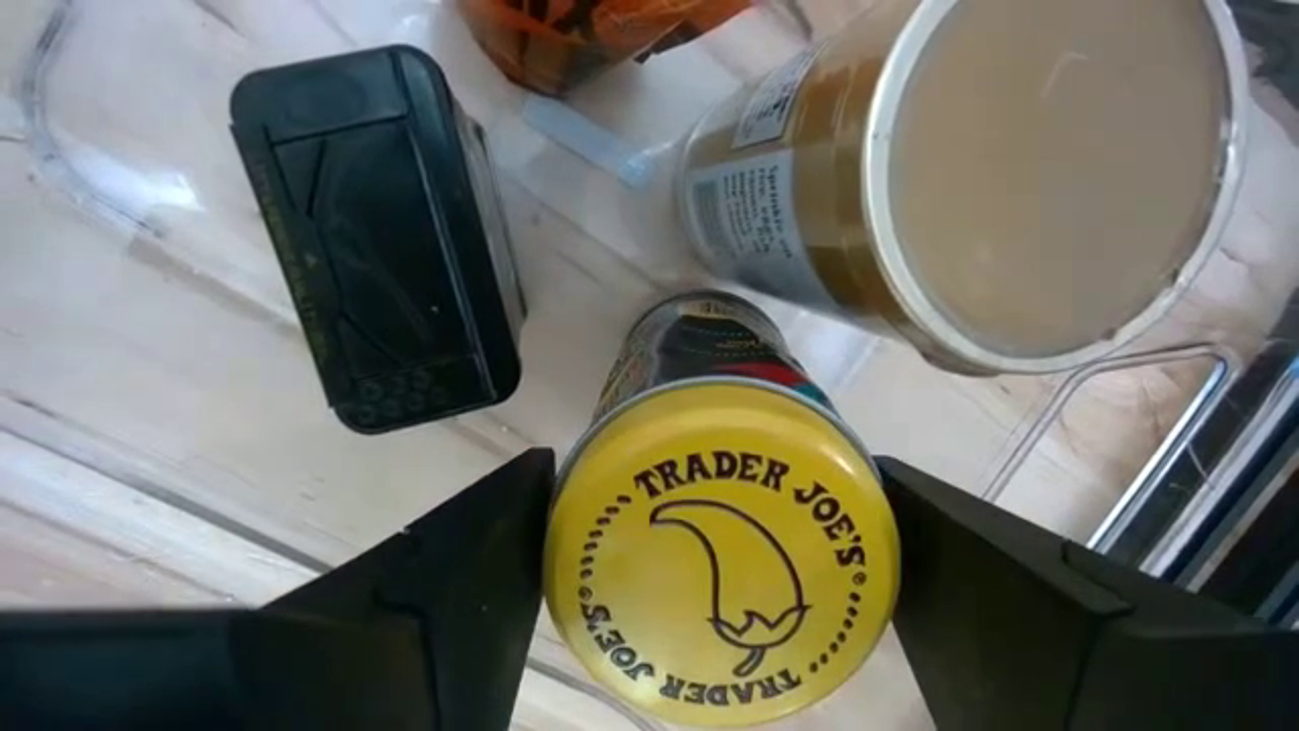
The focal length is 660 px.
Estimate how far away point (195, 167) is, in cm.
17.0
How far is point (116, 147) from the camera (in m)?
0.166
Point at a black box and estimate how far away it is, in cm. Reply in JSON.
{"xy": [376, 242], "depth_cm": 10.1}
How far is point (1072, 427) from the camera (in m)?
0.238
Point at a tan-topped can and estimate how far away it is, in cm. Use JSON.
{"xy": [1036, 173], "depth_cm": 8.6}
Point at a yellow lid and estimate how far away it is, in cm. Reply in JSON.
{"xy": [715, 547], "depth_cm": 8.4}
